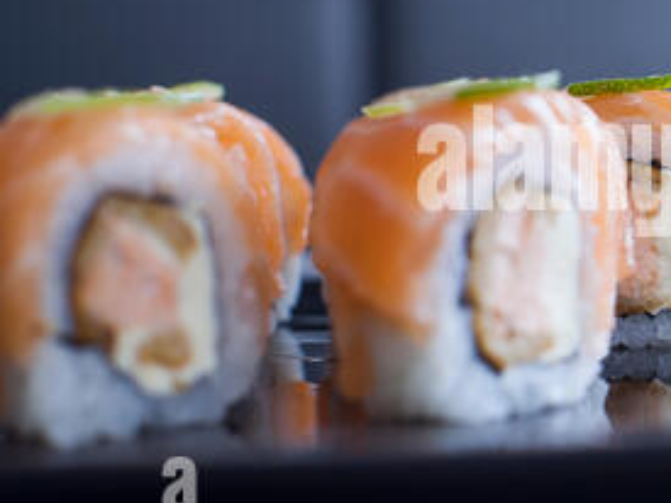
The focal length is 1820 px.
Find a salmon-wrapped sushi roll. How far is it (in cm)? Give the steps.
Pixel: (469, 252)
Edge pixels: (433, 418), (506, 81)
Apparent size = sqrt((506 - 433)^2 + (418 - 81)^2) = 345 px
True size ≈ 4.8 cm
Distance = focal length * true size / apparent size = 1820 * 4.8 / 345 = 25.3 cm
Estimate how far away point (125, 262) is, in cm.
23.9
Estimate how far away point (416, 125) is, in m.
0.25
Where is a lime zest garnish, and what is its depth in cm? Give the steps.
Pixel: (118, 98)
Edge pixels: (10, 111), (223, 91)
Apparent size = sqrt((223 - 10)^2 + (111 - 91)^2) = 214 px
True size ≈ 2.9 cm
Distance = focal length * true size / apparent size = 1820 * 2.9 / 214 = 24.7 cm
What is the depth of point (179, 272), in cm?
24.4
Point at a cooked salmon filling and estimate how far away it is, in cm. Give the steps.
Pixel: (147, 291)
Edge pixels: (123, 196), (172, 391)
Apparent size = sqrt((172 - 123)^2 + (391 - 196)^2) = 201 px
True size ≈ 2.7 cm
Distance = focal length * true size / apparent size = 1820 * 2.7 / 201 = 24.4 cm
